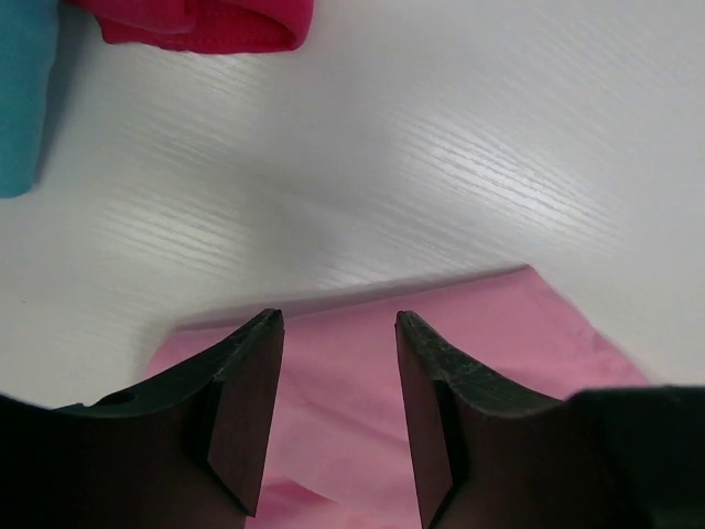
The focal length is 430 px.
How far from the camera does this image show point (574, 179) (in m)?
0.186

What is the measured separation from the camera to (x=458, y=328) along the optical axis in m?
0.209

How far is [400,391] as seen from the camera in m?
0.223

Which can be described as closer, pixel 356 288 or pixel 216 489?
pixel 216 489

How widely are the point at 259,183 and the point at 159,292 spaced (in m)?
0.066

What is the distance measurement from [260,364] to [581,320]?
0.174 m

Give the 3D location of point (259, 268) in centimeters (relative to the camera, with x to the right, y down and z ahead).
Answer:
(-4.2, -0.1, 18.7)

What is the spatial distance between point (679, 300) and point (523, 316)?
3.37 inches

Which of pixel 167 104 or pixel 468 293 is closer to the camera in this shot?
pixel 167 104

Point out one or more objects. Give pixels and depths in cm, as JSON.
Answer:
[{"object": "folded magenta cloth", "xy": [209, 22], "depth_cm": 13.9}]

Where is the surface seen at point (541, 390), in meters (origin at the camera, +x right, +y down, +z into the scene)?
(0.099, 0.064, 0.229)

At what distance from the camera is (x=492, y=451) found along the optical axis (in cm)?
4.9

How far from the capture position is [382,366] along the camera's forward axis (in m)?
0.214

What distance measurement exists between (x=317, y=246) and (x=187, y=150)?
6.3 centimetres

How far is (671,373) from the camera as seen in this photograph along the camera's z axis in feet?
0.791

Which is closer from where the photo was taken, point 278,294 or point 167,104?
point 167,104

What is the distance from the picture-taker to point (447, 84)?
0.539ft

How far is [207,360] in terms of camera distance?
97mm
